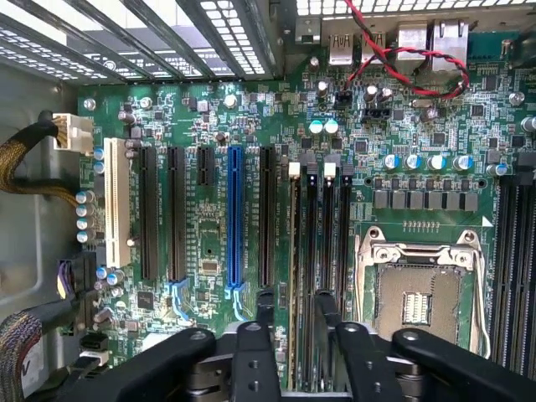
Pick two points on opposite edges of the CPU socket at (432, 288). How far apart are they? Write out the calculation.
Physical size ~ 7.6 cm
Opposite edges: (355, 286), (482, 290)
Apparent size = sqrt((482 - 355)**2 + (290 - 286)**2) = 127 px
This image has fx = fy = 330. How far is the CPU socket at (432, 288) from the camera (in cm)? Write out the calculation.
Distance from the camera = focal length * physical size / apparent size = 330 * 7.6 / 127 = 19.7 cm
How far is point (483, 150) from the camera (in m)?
0.196
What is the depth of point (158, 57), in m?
0.179
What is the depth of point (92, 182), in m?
0.232
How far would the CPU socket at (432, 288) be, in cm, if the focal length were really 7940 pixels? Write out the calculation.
Distance from the camera = focal length * physical size / apparent size = 7940 * 7.6 / 127 = 475.1 cm
